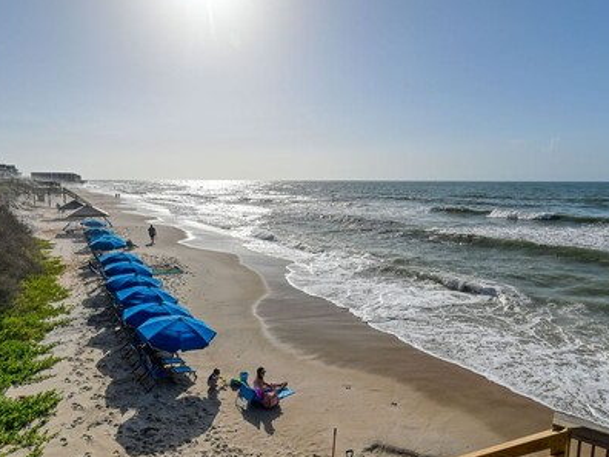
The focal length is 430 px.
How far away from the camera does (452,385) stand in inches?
421

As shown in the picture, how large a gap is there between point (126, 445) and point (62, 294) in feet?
35.0

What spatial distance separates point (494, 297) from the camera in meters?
18.1

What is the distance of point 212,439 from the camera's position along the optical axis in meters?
8.25

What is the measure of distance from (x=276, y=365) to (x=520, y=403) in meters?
6.20

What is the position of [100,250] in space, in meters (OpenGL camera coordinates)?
(-9.91, -1.07, -20.90)

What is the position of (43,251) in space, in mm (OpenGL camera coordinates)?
(-15068, -1355, -24889)

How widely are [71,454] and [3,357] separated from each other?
461 centimetres

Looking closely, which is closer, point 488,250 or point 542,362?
point 542,362

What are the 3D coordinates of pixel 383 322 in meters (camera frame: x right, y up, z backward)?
(2.84, -3.37, -15.22)

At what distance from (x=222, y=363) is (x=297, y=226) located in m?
32.1

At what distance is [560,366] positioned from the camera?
38.2ft

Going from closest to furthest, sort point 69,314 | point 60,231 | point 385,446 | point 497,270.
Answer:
point 385,446, point 69,314, point 497,270, point 60,231

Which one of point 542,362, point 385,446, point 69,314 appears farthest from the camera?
point 69,314

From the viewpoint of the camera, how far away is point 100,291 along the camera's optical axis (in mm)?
17323

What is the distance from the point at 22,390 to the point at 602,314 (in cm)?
1867

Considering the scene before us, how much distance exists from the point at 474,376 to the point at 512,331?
159 inches

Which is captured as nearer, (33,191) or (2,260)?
(2,260)

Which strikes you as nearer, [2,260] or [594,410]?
[594,410]

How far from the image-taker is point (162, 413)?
353 inches

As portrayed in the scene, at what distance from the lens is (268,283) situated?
20744mm

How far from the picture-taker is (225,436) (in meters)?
8.36

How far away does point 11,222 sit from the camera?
72.9 feet
